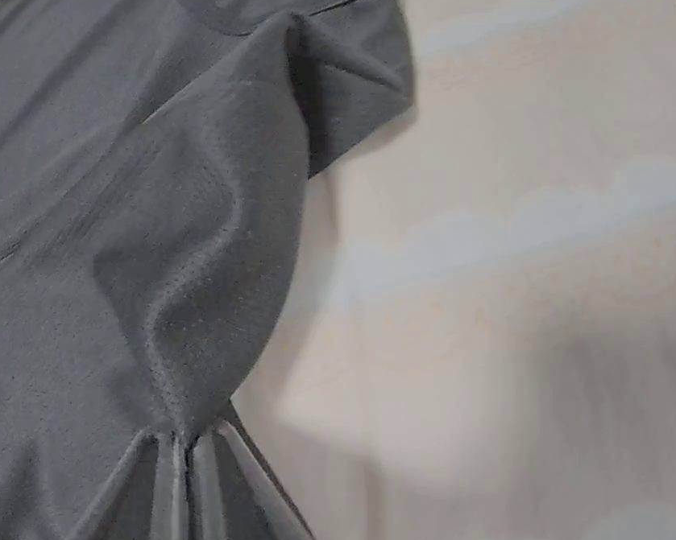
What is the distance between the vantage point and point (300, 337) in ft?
0.350

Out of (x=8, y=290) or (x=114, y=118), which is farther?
(x=114, y=118)

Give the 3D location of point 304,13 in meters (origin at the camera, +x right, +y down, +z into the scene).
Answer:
(-0.007, -0.094, 0.140)

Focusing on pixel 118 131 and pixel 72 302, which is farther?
pixel 118 131

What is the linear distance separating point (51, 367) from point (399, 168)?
0.122 metres

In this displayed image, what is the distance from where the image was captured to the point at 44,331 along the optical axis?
0.376ft

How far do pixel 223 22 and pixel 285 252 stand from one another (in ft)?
0.364

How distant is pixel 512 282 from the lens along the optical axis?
0.104 metres

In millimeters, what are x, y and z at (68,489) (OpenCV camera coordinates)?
(-72, 68, 99)

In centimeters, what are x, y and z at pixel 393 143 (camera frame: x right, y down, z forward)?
(1.7, -3.6, 12.4)

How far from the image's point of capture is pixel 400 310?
0.106m

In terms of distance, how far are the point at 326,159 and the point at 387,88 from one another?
0.098 feet

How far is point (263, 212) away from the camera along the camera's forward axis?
10.5 centimetres

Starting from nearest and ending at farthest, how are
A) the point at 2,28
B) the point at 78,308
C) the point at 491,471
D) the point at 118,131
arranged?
1. the point at 491,471
2. the point at 78,308
3. the point at 118,131
4. the point at 2,28

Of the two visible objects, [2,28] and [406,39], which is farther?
[2,28]

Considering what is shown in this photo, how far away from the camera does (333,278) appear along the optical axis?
0.365 ft

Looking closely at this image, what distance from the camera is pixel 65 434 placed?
0.335 feet

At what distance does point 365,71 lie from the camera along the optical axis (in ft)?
0.402

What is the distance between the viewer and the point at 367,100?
0.122 metres

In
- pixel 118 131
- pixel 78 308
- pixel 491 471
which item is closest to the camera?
pixel 491 471

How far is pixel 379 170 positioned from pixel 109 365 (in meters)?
0.096

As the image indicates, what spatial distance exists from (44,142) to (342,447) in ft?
0.590
